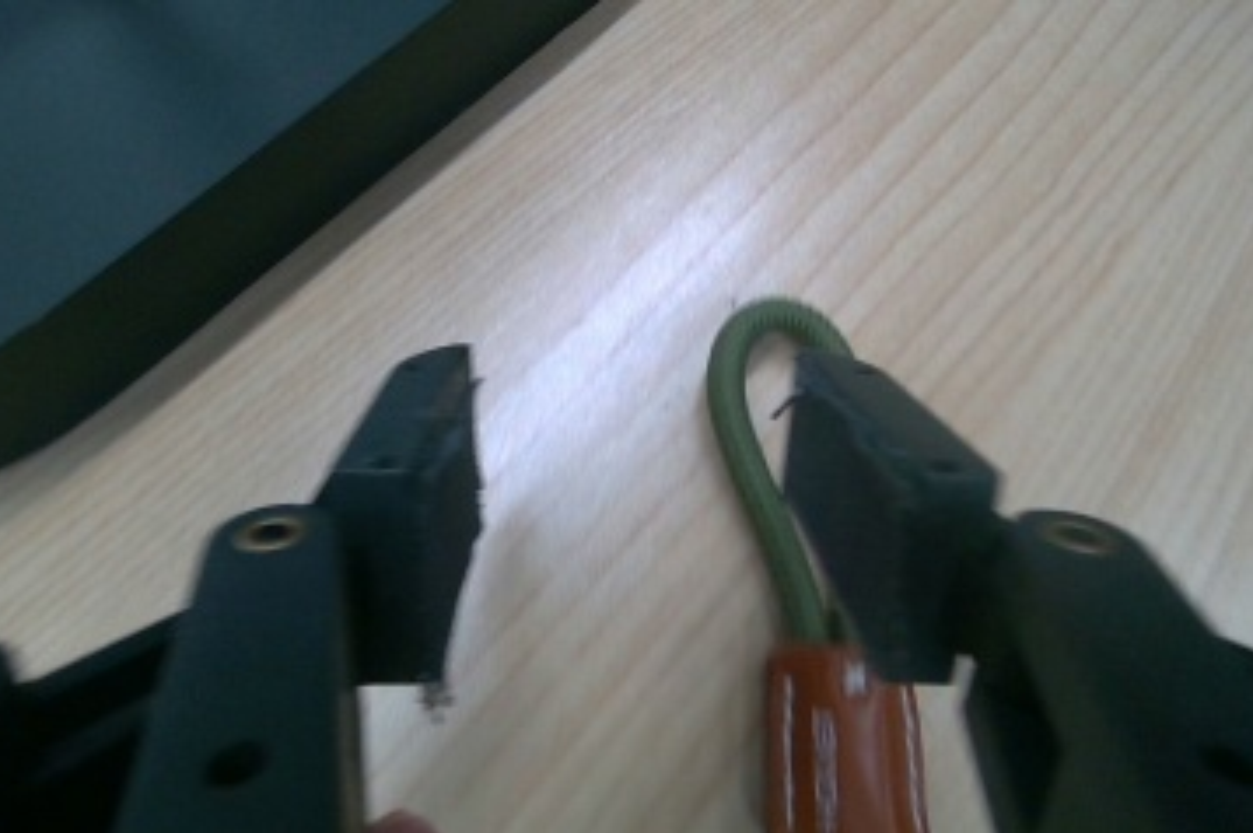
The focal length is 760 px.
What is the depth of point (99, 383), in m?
0.142
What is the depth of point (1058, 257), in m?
0.162
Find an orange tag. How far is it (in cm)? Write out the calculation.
Pixel: (845, 761)
Endpoints: (768, 741), (918, 741)
Size in the image = 918 − 768 = 150 px
Actual size ≈ 2.4 cm
Depth = focal length × actual size / size in the image = 760 × 2.4 / 150 = 12.2 cm
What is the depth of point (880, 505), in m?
0.081
